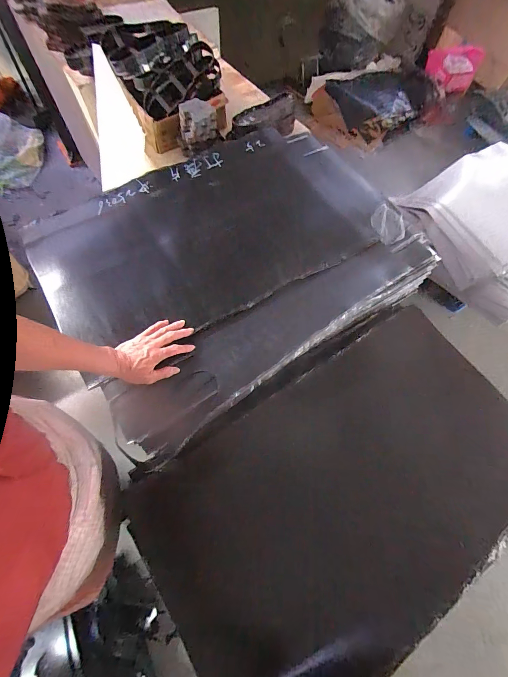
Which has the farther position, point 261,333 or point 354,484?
point 354,484

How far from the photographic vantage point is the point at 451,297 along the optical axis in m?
1.491

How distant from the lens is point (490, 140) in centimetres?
190.0

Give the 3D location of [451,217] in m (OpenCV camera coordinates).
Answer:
(0.871, -0.533, 1.340)

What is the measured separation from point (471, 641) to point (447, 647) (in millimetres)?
88

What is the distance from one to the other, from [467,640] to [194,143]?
197.3 centimetres

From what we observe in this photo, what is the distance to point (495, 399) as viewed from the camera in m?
0.706

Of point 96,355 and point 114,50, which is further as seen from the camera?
point 114,50

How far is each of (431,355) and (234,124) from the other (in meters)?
0.929

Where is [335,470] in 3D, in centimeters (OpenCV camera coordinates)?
(21.6, 34.9, 80.2)

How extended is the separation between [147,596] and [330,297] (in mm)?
1166

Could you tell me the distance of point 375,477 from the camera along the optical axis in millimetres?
765

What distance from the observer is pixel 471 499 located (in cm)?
65.6

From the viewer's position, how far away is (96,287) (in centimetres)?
74.5

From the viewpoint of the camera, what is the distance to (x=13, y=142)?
6.492 feet

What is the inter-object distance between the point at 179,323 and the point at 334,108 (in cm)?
227.5

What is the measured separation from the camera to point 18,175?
80.75 inches

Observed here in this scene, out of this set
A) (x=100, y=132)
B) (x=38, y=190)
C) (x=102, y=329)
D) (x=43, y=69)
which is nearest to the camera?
(x=102, y=329)

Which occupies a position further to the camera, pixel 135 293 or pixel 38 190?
pixel 38 190

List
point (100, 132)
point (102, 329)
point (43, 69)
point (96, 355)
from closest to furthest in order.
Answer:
point (96, 355) < point (102, 329) < point (100, 132) < point (43, 69)

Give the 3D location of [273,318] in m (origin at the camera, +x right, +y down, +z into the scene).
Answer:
(0.044, -0.045, 0.682)

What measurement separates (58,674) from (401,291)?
1342 mm

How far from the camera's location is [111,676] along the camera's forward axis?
82.9 cm
